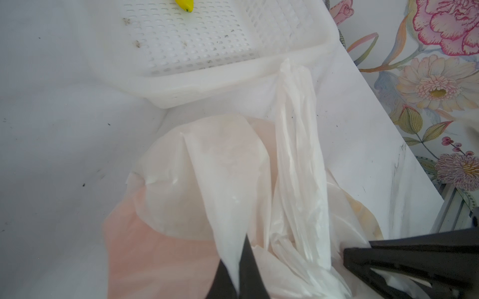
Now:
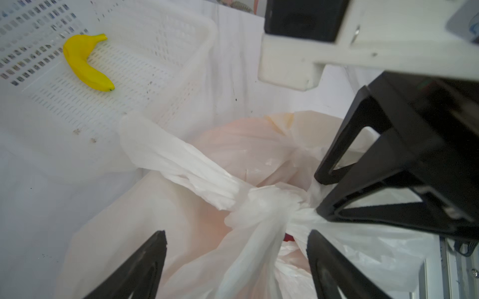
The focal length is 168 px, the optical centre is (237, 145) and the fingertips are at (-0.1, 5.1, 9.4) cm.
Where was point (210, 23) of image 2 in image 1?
[334, 34]
